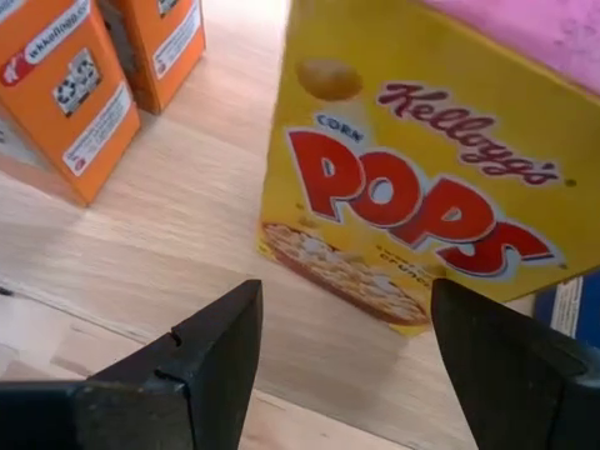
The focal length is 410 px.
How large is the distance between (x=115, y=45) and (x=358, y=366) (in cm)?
14.5

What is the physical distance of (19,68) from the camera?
10.0 cm

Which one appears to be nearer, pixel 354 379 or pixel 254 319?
pixel 254 319

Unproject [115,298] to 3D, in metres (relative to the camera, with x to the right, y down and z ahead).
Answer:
(-0.067, 0.027, 0.150)

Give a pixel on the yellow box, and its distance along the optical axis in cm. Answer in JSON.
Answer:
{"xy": [431, 188], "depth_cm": 7.6}

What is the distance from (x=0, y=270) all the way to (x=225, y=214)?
0.08 metres

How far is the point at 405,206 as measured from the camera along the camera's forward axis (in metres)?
0.09

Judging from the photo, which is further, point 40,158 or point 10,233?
point 10,233

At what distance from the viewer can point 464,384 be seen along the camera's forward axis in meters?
0.09

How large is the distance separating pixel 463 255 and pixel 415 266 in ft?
0.06

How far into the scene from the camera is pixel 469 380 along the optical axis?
0.08 metres

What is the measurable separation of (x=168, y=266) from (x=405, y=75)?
12.4 cm

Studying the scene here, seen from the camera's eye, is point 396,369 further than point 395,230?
Yes

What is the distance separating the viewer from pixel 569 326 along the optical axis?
142mm

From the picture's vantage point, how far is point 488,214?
74mm

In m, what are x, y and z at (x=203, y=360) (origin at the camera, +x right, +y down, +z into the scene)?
(-0.015, 0.022, 0.065)

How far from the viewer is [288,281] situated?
160 millimetres

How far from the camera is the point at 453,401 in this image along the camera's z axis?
151 mm
